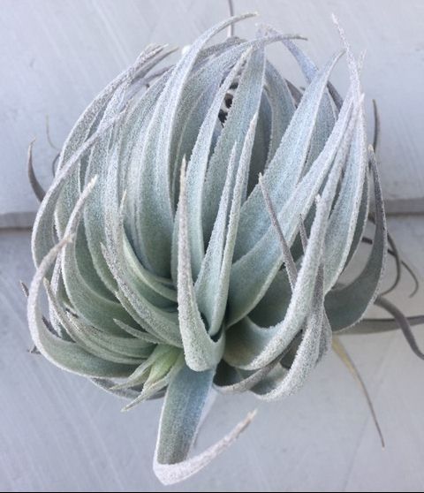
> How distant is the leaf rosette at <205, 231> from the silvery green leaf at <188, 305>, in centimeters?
4.4 cm
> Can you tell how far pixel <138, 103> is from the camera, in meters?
0.310 m
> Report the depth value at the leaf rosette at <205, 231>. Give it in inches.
11.9 in
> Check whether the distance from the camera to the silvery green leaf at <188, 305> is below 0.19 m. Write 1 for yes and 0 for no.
0
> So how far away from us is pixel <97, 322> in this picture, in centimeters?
29.7 cm
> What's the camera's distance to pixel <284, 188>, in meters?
0.290 m
